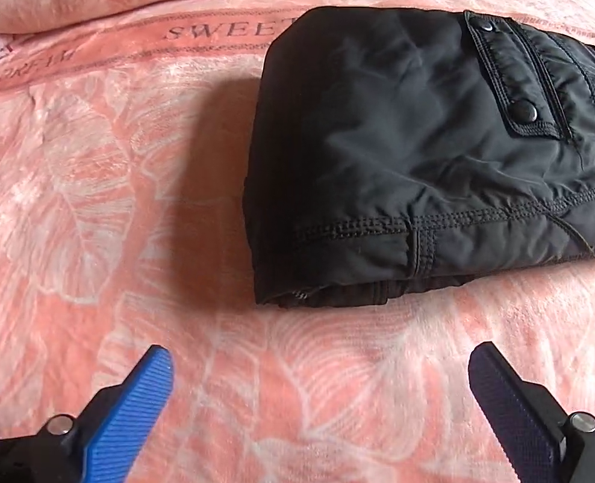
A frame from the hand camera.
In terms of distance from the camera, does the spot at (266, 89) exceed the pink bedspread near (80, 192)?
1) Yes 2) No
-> 2)
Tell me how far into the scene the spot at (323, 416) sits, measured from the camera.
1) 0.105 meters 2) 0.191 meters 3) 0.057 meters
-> 2)
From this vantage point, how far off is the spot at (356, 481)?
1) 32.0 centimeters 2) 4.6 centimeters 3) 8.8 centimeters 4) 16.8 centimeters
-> 4)
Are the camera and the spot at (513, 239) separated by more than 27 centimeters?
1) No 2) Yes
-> 1)
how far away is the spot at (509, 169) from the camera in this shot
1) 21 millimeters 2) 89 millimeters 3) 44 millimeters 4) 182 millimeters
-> 4)
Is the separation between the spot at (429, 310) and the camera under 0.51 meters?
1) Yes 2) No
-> 1)
